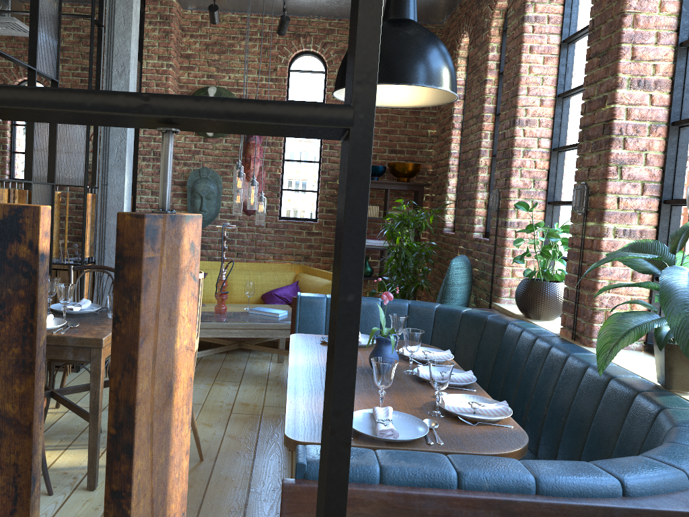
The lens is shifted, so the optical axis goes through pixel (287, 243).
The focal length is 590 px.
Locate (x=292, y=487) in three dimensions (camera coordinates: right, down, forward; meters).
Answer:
(0.01, 0.52, 1.27)

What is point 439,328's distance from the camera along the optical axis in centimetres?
358

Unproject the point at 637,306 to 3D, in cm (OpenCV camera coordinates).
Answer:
(157, 29, 267)

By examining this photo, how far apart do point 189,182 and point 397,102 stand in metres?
3.71

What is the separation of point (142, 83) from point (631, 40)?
4.39 meters

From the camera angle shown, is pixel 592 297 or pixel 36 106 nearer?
pixel 36 106

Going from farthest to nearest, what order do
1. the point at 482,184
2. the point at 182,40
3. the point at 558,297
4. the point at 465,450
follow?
the point at 182,40, the point at 482,184, the point at 558,297, the point at 465,450

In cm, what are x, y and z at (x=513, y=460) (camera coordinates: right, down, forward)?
(53, 51, 138)

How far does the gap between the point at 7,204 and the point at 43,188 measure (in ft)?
12.4

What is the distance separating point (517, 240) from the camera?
3586mm

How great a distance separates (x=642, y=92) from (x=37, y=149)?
12.8 feet

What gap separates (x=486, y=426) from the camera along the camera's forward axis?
2049 mm

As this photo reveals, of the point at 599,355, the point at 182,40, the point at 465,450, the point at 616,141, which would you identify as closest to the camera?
the point at 465,450

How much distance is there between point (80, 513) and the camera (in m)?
2.55

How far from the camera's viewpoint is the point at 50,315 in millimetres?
2932

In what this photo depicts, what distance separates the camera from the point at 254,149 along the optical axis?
19.8 ft

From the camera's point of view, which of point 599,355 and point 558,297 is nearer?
point 599,355

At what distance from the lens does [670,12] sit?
259cm

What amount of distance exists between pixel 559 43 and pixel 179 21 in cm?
373

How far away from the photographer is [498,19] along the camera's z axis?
447 centimetres

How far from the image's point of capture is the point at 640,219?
265cm

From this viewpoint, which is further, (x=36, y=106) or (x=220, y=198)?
(x=220, y=198)

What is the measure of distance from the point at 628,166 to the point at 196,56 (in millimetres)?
4555
